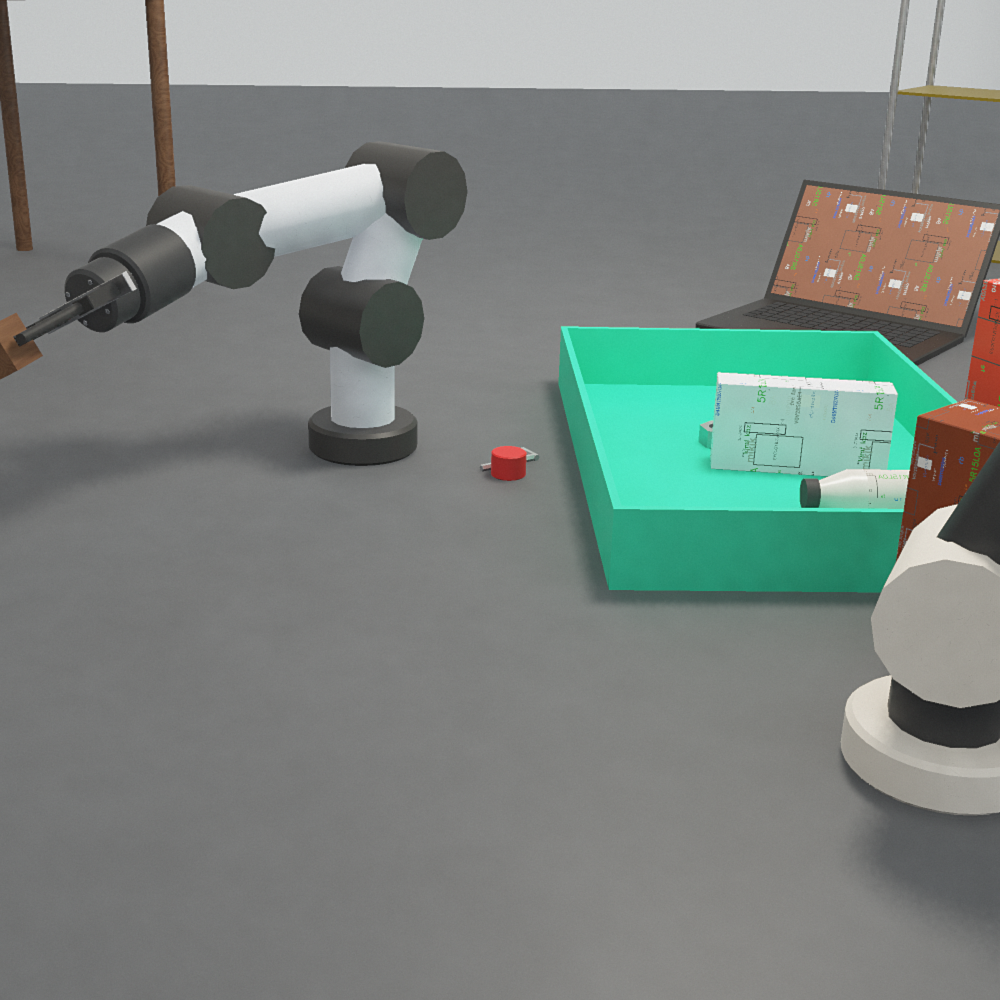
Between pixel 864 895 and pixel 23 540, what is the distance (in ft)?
2.626

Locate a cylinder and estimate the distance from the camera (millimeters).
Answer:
[508,463], 1381 millimeters

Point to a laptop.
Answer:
(877, 268)

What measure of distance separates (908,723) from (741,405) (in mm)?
572

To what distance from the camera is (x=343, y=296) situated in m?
1.375

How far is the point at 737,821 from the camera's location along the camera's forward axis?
84.7cm

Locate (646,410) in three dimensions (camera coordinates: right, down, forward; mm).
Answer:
(175, -107, 1609)

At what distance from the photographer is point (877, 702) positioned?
92.0 centimetres

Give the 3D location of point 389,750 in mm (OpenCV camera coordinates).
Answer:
(-75, 170, 913)

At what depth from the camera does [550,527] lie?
1.278 metres

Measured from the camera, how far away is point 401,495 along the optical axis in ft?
4.411

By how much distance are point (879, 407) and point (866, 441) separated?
1.51 inches

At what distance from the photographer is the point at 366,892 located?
774mm

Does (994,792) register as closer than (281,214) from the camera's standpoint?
Yes

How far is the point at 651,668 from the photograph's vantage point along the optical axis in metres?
1.028

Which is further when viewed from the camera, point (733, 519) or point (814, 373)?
point (814, 373)

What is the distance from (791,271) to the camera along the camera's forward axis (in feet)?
6.938

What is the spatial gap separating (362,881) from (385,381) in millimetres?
726

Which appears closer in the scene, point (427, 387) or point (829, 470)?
point (829, 470)
